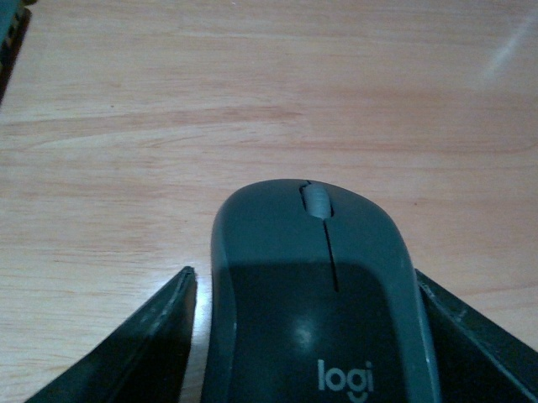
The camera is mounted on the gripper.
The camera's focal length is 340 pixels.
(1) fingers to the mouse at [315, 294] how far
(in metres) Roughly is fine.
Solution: approx. 0.02 m
